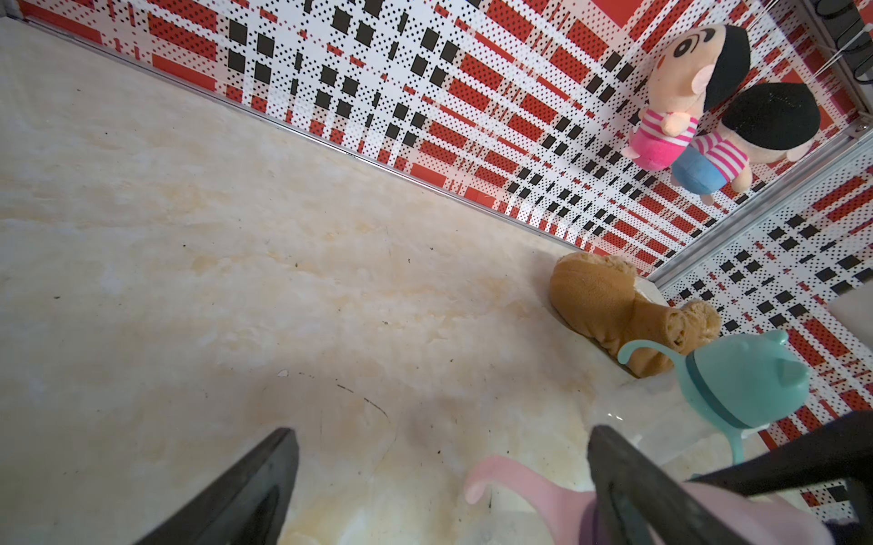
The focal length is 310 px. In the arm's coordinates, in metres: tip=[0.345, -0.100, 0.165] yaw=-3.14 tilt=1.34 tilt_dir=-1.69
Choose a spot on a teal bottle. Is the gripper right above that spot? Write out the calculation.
Teal bottle: pixel (741, 382)
Where the gripper would land: (324, 535)
Gap right in the picture ≈ 0.276 m
Gap up in the picture ≈ 0.090 m
Picture right, in the arm's axes = (cos(yaw), sin(yaw)) = (cos(-3.14), sin(-3.14)) = (-1.000, -0.002)
Picture up, in the arm's axes = (-sin(yaw), cos(yaw)) = (0.002, -1.000)
Move = gap right × picture right + gap up × picture up = 0.276 × (-1.000, -0.002) + 0.090 × (0.002, -1.000) = (-0.276, -0.091) m
Goal = tip + move = (0.345, -0.100) + (-0.276, -0.091) = (0.069, -0.191) m
Distance to move = √((-0.276)² + (-0.091)²) = 0.291 m
Lined up (within 0.02 m)? 0.291 ≥ 0.02, so no
